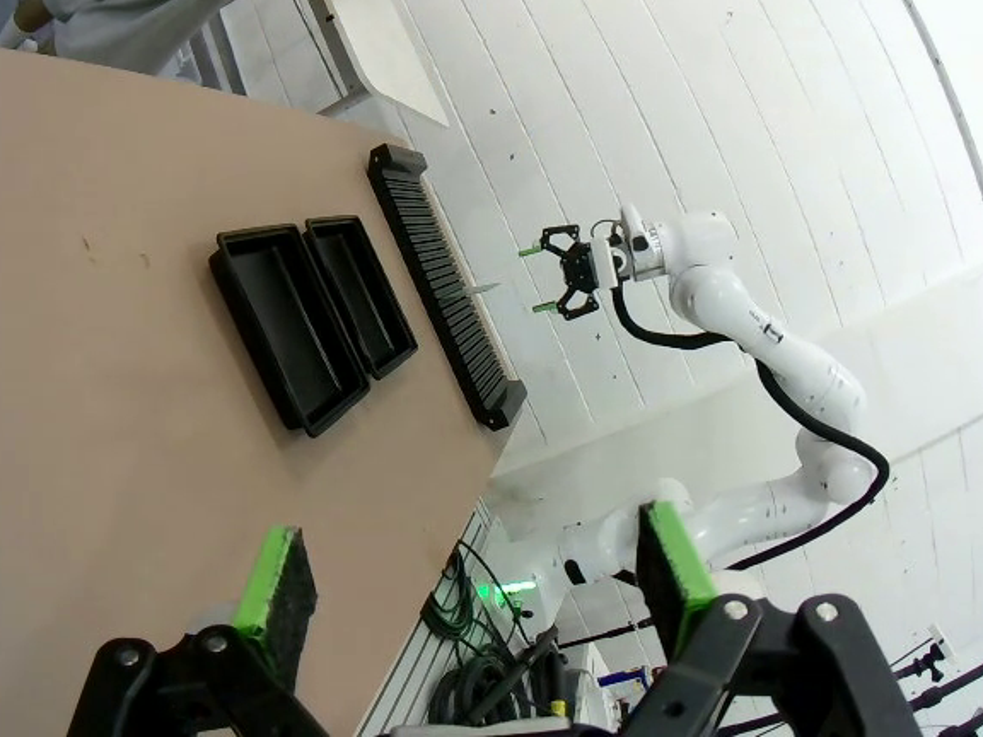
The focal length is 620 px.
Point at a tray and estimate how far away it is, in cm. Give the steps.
Location: (290, 326)
Endpoints: (245, 231), (335, 421)
Size in pixels = √((335 - 245)² + (421 - 231)²) = 210 px
Real size ≈ 18.9 cm
Distance from the camera = focal length · real size / size in pixels = 620 · 18.9 / 210 = 55.8 cm
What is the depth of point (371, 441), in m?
0.637
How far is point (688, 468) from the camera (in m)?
2.065
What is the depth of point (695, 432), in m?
2.050
